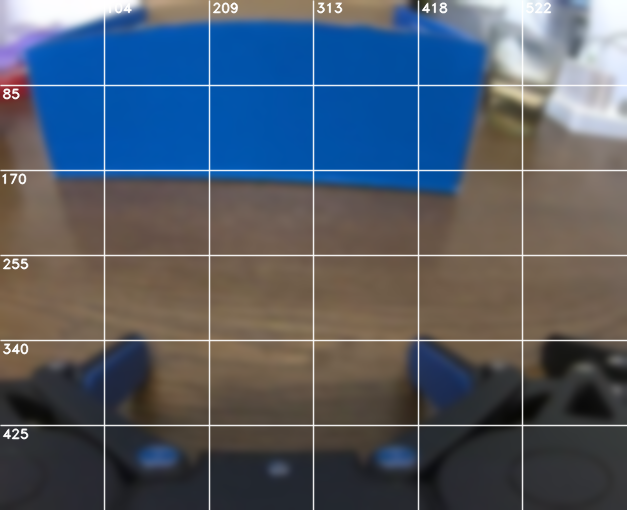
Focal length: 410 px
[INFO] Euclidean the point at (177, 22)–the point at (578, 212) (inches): 15.8
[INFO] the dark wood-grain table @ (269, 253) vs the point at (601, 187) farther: point at (601, 187)
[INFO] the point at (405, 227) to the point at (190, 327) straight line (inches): 5.1
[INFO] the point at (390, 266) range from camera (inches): 7.8
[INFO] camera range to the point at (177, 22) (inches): 13.7
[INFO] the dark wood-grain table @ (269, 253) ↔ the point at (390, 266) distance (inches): 2.4
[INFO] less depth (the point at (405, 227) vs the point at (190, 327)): point at (190, 327)
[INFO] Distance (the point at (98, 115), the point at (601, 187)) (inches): 15.7
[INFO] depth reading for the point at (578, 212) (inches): 10.0
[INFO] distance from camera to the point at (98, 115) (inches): 8.6
